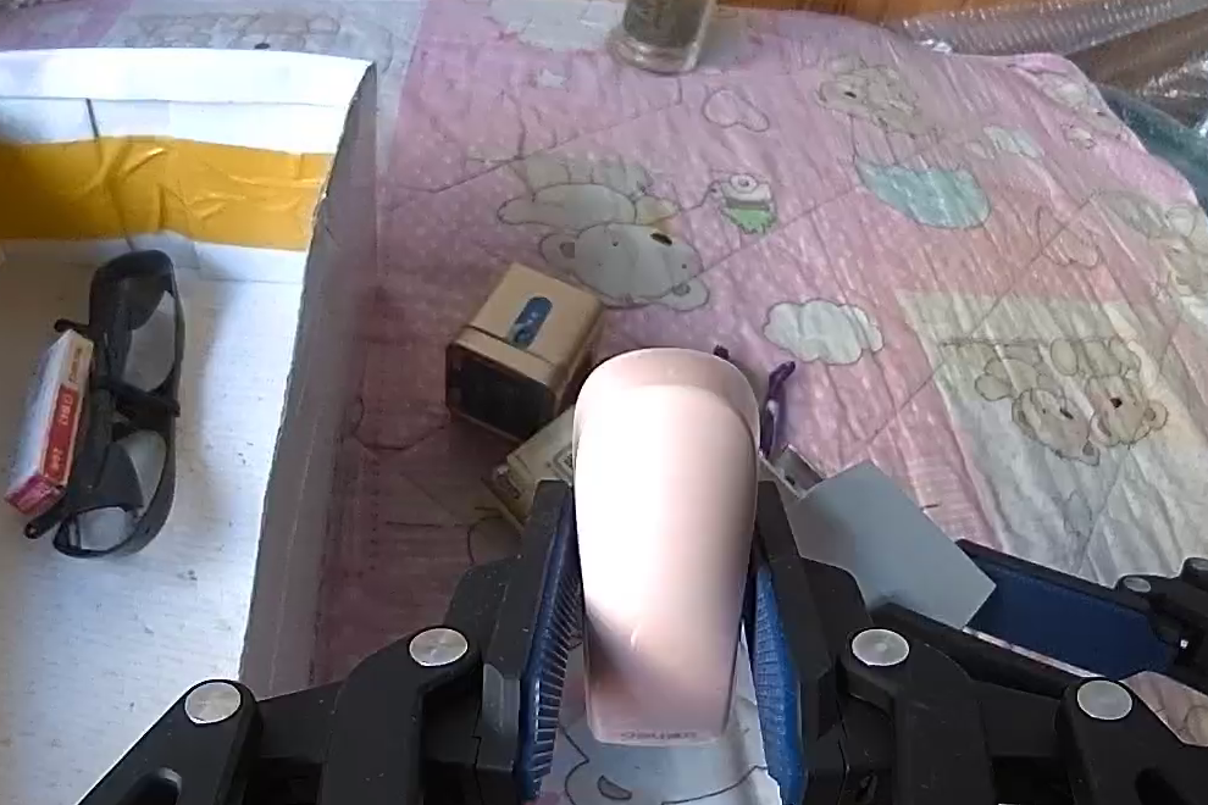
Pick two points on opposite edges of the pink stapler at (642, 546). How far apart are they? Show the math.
Actual span ~ 2.3 cm
Endpoints: (578, 546), (749, 546)
Span in the image = 749 - 578 = 171 px
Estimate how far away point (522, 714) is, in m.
0.07
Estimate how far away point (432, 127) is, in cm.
42.6
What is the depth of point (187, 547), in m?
0.23
